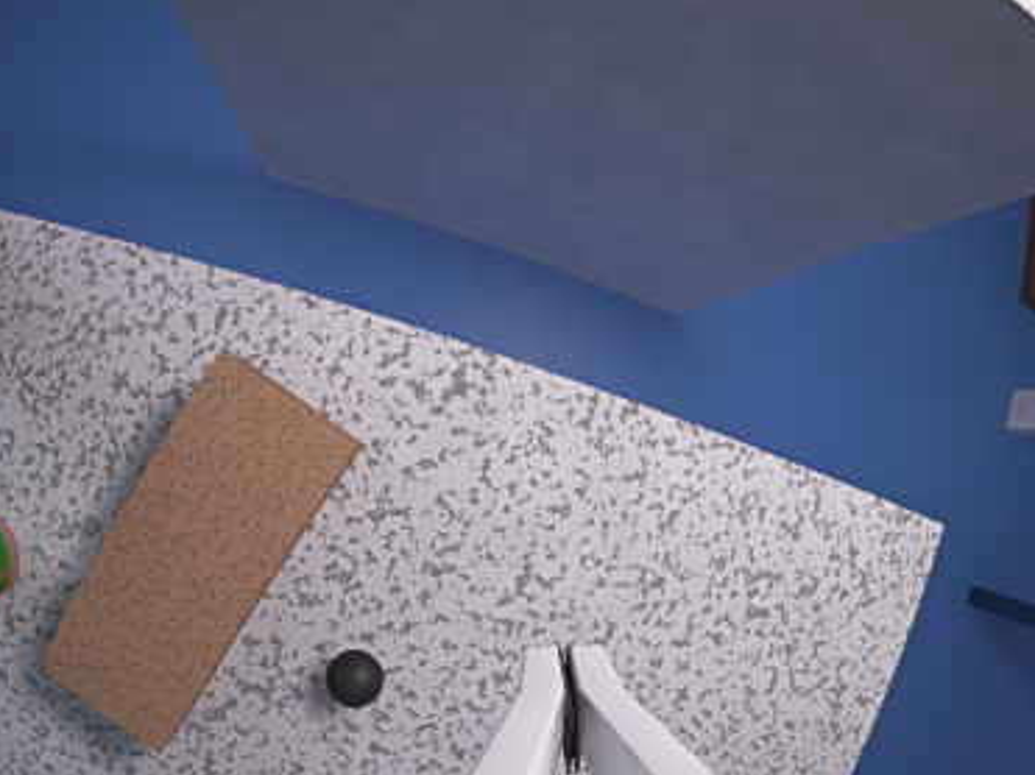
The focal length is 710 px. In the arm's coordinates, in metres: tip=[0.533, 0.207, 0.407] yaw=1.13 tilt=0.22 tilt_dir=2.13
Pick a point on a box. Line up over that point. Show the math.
Box: at (196, 547)
Spot straight below the gripper: (457, 506)
Error right in the picture ≈ -0.159 m
Error up in the picture ≈ -0.011 m
Picture right, in the arm's axes = (cos(yaw), sin(yaw)) = (cos(1.13), sin(1.13)) = (0.427, 0.904)
Picture up, in the arm's axes = (-sin(yaw), cos(yaw)) = (-0.904, 0.427)
Move = error right × picture right + error up × picture up = -0.159 × (0.427, 0.904) + (-0.011) × (-0.904, 0.427) = (-0.058, -0.148) m
Goal = tip + move = (0.533, 0.207) + (-0.058, -0.148) = (0.475, 0.059) m
Distance to move = √((-0.058)² + (-0.148)²) = 0.159 m
Lined up before the move (within 0.02 m)? 0.159 ≥ 0.02, so no
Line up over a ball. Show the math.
Ball: at (355, 678)
Spot straight below the gripper: (457, 506)
Error right in the picture ≈ -0.071 m
Error up in the picture ≈ -0.104 m
Picture right, in the arm's axes = (cos(yaw), sin(yaw)) = (cos(1.13), sin(1.13)) = (0.427, 0.904)
Picture up, in the arm's axes = (-sin(yaw), cos(yaw)) = (-0.904, 0.427)
Move = error right × picture right + error up × picture up = -0.071 × (0.427, 0.904) + (-0.104) × (-0.904, 0.427) = (0.064, -0.109) m
Goal = tip + move = (0.533, 0.207) + (0.064, -0.109) = (0.597, 0.098) m
Distance to move = √(0.064² + (-0.109)²) = 0.126 m
Lined up before the move (within 0.02 m)? 0.126 ≥ 0.02, so no
